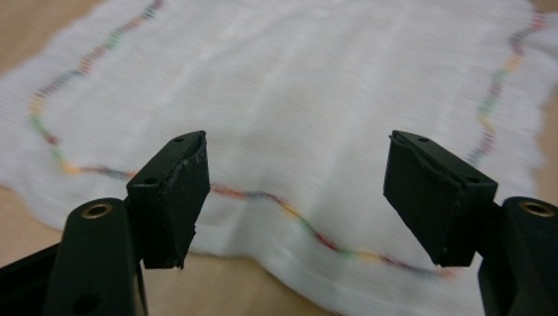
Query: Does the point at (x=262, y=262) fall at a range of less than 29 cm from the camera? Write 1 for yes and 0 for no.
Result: 1
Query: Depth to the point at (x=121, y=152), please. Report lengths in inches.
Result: 5.6 in
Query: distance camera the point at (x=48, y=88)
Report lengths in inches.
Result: 6.1 in
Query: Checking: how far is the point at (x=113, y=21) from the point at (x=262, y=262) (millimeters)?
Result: 174 mm
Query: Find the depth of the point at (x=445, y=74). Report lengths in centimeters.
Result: 17.5 cm
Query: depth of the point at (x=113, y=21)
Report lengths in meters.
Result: 0.180 m
